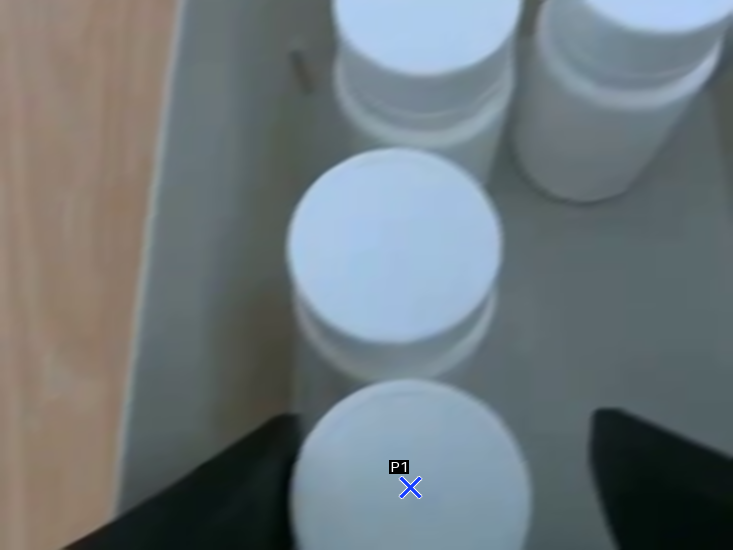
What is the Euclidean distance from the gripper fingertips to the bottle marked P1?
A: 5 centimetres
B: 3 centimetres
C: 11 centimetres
B
